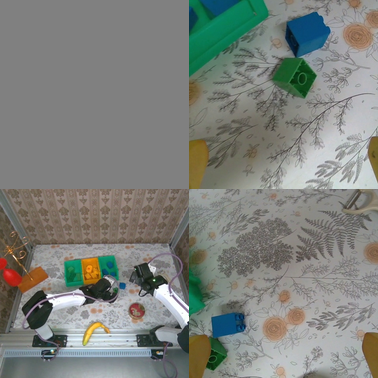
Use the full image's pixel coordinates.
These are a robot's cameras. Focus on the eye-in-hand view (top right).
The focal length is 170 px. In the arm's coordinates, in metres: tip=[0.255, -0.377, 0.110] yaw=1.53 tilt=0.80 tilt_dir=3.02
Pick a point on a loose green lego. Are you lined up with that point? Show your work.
Loose green lego: pixel (294, 76)
Spot straight below the gripper: (280, 146)
Error right in the image ≈ 0.014 m
Error up in the image ≈ 0.070 m
Image right, in the arm's axes = (cos(yaw), sin(yaw)) = (cos(1.53), sin(1.53)) = (0.041, 0.999)
Image up, in the arm's axes = (-sin(yaw), cos(yaw)) = (-0.999, 0.041)
Move = error right × image right + error up × image up = 0.014 × (0.041, 0.999) + 0.070 × (-0.999, 0.041) = (-0.069, 0.017) m
New position = tip + move = (0.255, -0.377) + (-0.069, 0.017) = (0.186, -0.360) m
Length of the move = √((-0.069)² + 0.017²) = 0.071 m
Lined up (within 0.02 m)? 0.071 ≥ 0.02, so no
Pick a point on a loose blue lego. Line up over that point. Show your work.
Loose blue lego: pixel (307, 33)
Spot straight below the gripper: (280, 146)
Error right in the image ≈ 0.027 m
Error up in the image ≈ 0.114 m
Image right, in the arm's axes = (cos(yaw), sin(yaw)) = (cos(1.53), sin(1.53)) = (0.041, 0.999)
Image up, in the arm's axes = (-sin(yaw), cos(yaw)) = (-0.999, 0.041)
Move = error right × image right + error up × image up = 0.027 × (0.041, 0.999) + 0.114 × (-0.999, 0.041) = (-0.113, 0.032) m
New position = tip + move = (0.255, -0.377) + (-0.113, 0.032) = (0.142, -0.345) m
Length of the move = √((-0.113)² + 0.032²) = 0.117 m
Already lined up (within 0.02 m)? 0.117 ≥ 0.02, so no
